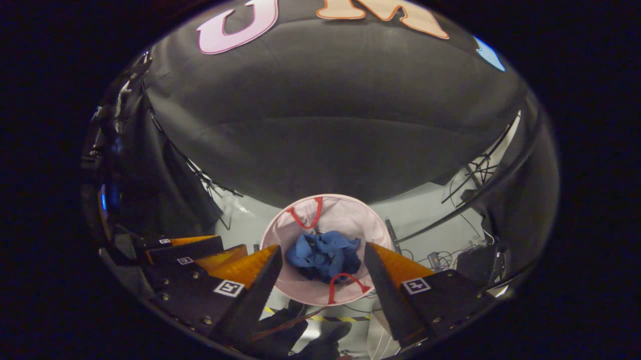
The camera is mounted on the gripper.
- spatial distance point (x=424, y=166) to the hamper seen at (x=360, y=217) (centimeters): 34.4
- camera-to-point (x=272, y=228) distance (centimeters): 48.3
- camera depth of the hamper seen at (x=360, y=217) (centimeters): 54.7
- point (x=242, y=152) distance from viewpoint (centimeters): 52.5
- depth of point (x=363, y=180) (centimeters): 65.6
